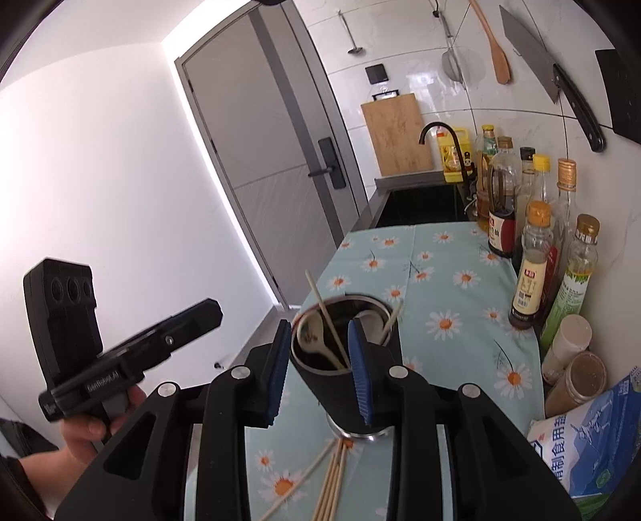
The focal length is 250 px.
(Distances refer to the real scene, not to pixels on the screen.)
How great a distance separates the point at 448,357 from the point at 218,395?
35.1cm

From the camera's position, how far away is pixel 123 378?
9.2cm

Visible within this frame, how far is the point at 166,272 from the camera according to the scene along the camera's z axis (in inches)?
49.65

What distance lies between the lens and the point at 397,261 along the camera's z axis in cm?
57.2

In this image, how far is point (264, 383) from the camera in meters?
0.074

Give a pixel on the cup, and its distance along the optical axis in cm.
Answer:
[329, 385], 19.1 cm

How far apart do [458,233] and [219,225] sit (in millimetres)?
1474

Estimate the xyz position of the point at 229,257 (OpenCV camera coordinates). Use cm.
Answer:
(-62.8, -6.1, 167.3)

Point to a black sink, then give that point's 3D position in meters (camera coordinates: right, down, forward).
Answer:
[421,204], at (0.463, -0.274, 1.015)

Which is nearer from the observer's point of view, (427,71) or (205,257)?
(427,71)

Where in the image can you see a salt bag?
(581, 449)

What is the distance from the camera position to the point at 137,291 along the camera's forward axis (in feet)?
3.568

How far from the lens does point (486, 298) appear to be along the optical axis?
37.2 cm

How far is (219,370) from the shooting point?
5.081 feet

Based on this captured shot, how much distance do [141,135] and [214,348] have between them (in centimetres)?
147.8

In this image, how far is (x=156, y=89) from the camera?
40.14 inches

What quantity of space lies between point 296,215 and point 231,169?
54.0 cm

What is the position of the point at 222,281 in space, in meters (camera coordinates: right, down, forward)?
(-0.667, 0.104, 1.620)

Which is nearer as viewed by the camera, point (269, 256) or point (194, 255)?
point (194, 255)

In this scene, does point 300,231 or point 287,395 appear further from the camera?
point 300,231
